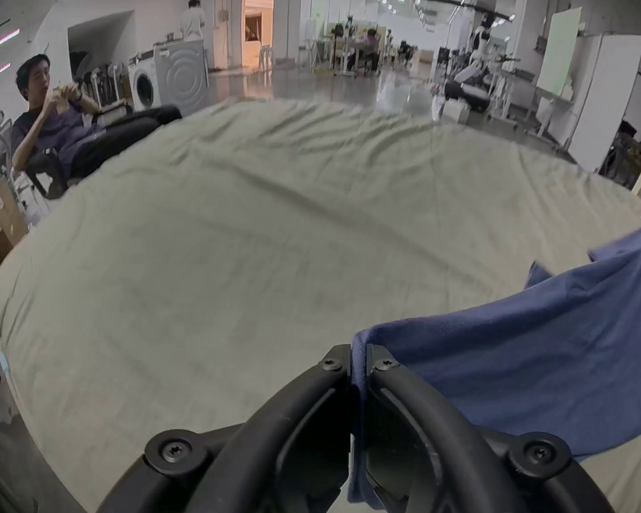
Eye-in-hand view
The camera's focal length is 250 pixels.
Quick one: depth of the point at (543, 77)? -> 2.12 m
Tell which is farther away: the point at (458, 115) or the point at (472, 212). -> the point at (458, 115)
Now determine: the point at (348, 41) or the point at (454, 95), which is farther from the camera? -> the point at (348, 41)
Give me the range from the camera to the point at (565, 151). -> 2.04 m
